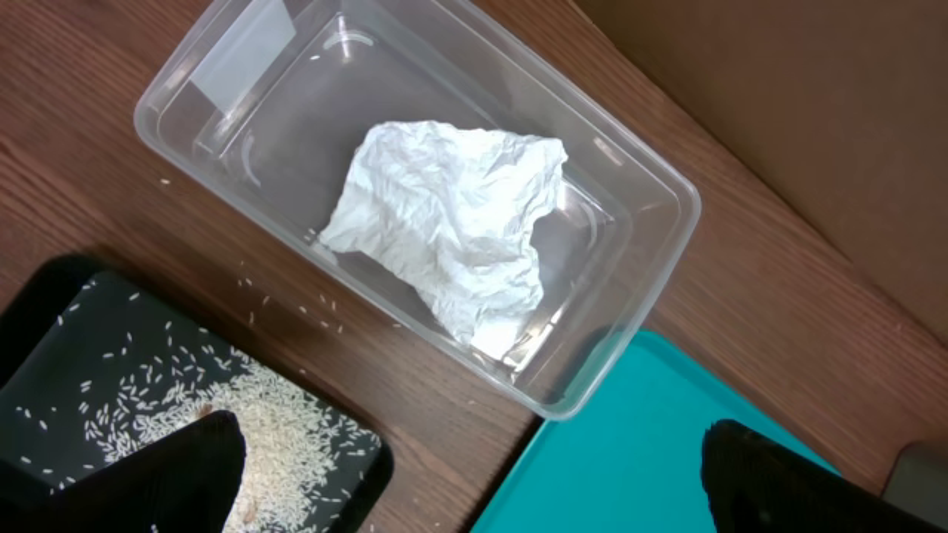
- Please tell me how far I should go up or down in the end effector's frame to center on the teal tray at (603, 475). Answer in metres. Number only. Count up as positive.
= -0.27
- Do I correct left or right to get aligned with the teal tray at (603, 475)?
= right
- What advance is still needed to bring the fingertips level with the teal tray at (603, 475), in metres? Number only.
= 0.22
